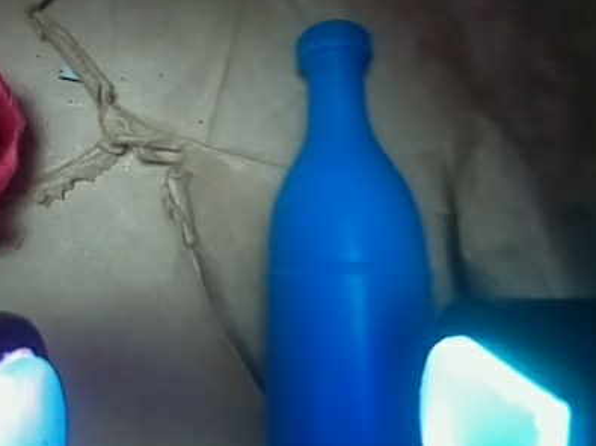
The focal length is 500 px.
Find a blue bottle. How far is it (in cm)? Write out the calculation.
Position in the image: (349, 274)
Edge pixels: (267, 274), (429, 274)
Apparent span = 429 − 267 = 162 px
True span ≈ 3.2 cm
Depth = focal length × true span / apparent span = 500 × 3.2 / 162 = 9.9 cm
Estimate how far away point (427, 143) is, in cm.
12.1
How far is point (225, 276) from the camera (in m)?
0.117
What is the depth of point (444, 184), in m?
0.120
